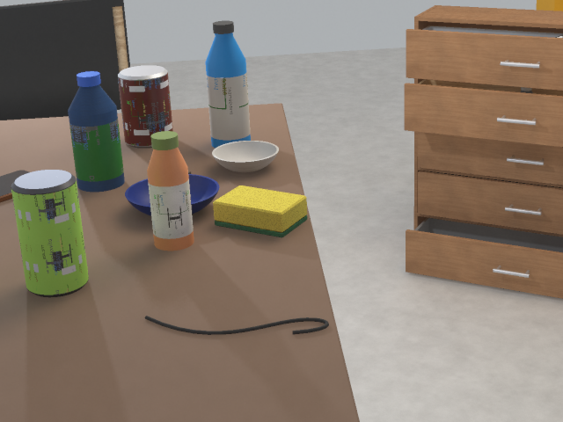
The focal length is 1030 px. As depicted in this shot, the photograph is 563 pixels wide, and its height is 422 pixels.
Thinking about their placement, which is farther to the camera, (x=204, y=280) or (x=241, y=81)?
(x=241, y=81)

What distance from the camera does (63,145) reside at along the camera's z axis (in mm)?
1567

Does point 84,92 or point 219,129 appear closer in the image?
point 84,92

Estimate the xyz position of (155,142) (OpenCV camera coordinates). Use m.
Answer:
(-0.140, -0.076, 1.142)

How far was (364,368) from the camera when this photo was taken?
259.6 cm

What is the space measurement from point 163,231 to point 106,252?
71 millimetres

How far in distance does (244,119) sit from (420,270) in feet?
5.409

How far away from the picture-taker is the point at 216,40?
1.469m

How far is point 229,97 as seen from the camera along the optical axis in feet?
4.858

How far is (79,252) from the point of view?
1.080m

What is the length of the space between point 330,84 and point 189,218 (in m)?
4.044

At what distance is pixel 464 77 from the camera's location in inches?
109.53

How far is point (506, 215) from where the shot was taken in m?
2.976

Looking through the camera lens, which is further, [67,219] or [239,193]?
[239,193]

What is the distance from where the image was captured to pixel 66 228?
105.7cm

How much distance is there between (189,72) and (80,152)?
4229 millimetres

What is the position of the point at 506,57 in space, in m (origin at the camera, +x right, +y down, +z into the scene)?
(0.592, -0.404, 2.708)

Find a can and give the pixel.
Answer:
(50, 232)
